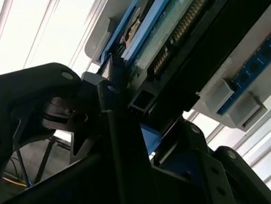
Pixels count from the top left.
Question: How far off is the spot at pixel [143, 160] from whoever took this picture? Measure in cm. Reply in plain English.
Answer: Looking through the camera, the spot at pixel [143, 160] is about 8.3 cm away.

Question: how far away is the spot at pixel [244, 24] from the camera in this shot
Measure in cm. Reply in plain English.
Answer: The camera's distance to the spot at pixel [244, 24] comes out to 9.3 cm.

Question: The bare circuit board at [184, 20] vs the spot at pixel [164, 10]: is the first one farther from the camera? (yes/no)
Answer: No

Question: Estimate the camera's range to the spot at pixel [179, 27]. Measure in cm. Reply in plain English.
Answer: Measured from the camera, the spot at pixel [179, 27] is 10.0 cm away.

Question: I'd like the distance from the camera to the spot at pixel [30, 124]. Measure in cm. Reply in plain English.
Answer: The z-distance from the camera to the spot at pixel [30, 124] is 9.7 cm.

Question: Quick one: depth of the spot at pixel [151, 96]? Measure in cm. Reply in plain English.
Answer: The range from the camera to the spot at pixel [151, 96] is 10.8 cm.

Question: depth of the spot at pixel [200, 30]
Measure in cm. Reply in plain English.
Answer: The distance from the camera to the spot at pixel [200, 30] is 9.5 cm.

